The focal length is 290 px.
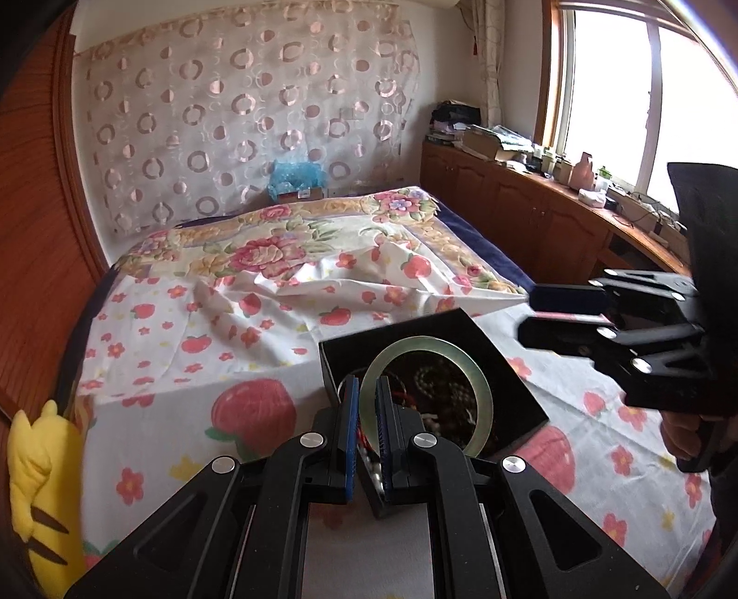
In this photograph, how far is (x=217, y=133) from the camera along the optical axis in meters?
1.371

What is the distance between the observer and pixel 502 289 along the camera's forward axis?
0.823 meters

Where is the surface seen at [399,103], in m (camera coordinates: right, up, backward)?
(0.217, 1.387, -1.662)

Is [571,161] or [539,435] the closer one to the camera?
[539,435]

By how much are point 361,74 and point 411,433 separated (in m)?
2.059

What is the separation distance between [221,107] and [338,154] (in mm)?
866

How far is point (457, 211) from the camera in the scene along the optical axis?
1.850 m

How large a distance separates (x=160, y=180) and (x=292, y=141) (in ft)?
3.008

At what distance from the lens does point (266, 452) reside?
7.33 inches

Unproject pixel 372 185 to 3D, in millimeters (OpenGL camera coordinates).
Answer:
(26, 842, -1992)

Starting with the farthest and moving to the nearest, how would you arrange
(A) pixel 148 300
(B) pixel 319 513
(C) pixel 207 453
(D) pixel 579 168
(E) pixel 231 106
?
1. (E) pixel 231 106
2. (D) pixel 579 168
3. (A) pixel 148 300
4. (C) pixel 207 453
5. (B) pixel 319 513

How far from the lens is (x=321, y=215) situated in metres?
1.162

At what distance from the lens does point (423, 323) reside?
232mm

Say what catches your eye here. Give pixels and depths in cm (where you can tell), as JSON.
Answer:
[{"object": "black jewelry box", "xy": [508, 369], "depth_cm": 19.3}, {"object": "cluttered sideboard", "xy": [554, 211], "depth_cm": 114.3}, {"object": "yellow plush toy", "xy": [43, 485]}, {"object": "pale green jade bangle", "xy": [480, 383]}]

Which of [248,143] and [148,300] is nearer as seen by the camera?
[148,300]

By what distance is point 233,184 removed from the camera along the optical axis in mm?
1625

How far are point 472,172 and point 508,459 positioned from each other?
186.6 centimetres

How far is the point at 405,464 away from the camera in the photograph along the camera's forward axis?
7.1 centimetres
